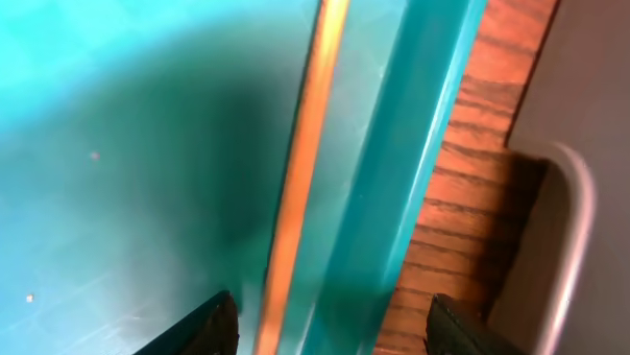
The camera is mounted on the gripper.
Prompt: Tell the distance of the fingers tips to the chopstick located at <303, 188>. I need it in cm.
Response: It's 4 cm.

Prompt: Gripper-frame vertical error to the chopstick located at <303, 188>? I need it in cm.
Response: It's 3 cm up in the gripper's frame.

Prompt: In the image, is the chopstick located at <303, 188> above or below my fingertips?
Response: In the image, the chopstick located at <303, 188> is above the fingertips.

